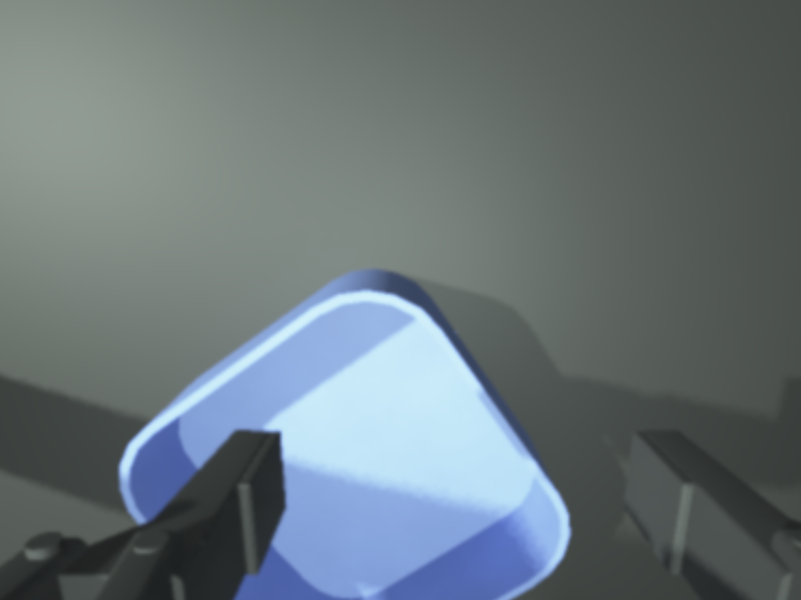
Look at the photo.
**Question:** What is the depth gap between the gripper fingertips and the surface at x=90, y=191, along the approach direction only? I need it in inches. Number only.
**Answer:** 5

**Question:** From the wrist camera's point of view, how high or low is the bin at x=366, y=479 relative to the gripper's aim? I need it in inches.
**Answer:** down 3

**Question:** From the wrist cam's point of view, where is the surface at x=543, y=167 relative to the gripper's aim, horizontally and vertically? I need it in inches.
**Answer:** right 2; up 3

**Question:** Along the approach vector, what's the offset from the TCP to the bin? I need it in inches. Number only.
**Answer:** 5

**Question:** Estimate the left/right move needed to align the gripper with the surface at x=90, y=191. I need it in inches.
**Answer:** left 6

**Question:** What is the depth gap between the gripper fingertips and the surface at x=543, y=167, along the approach direction only? I need it in inches. Number only.
**Answer:** 5

**Question:** In order to align with the bin, should the arm translate left or right?
**Answer:** left

